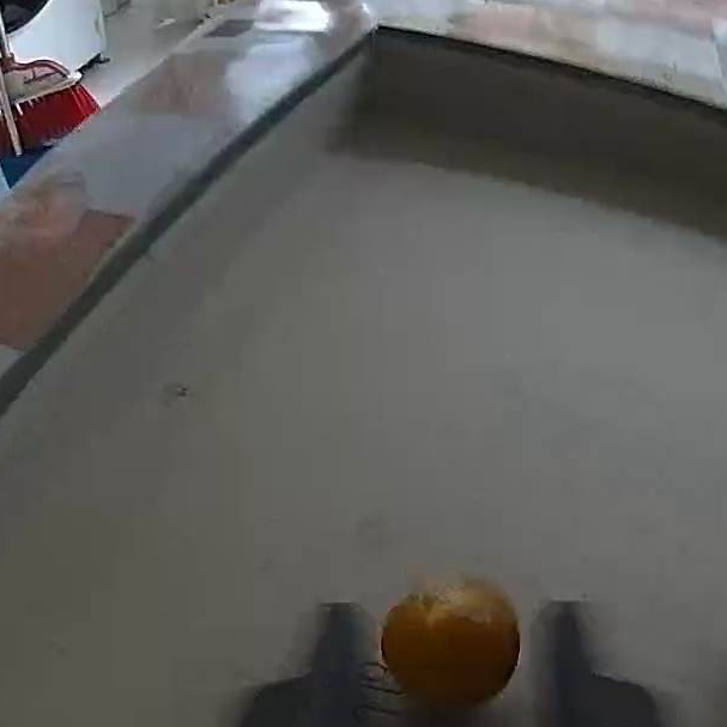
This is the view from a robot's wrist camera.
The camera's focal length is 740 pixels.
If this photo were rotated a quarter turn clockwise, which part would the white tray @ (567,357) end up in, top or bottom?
Bottom
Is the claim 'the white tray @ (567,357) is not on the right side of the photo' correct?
No
